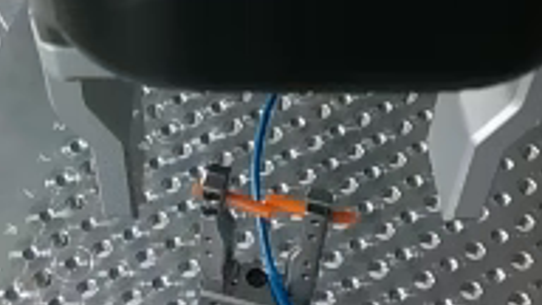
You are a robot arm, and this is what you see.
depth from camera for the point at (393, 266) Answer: 377 mm
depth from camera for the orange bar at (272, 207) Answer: 203 mm
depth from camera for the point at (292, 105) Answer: 427 mm
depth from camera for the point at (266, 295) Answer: 232 mm
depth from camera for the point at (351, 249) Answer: 382 mm
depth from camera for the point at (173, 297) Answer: 365 mm
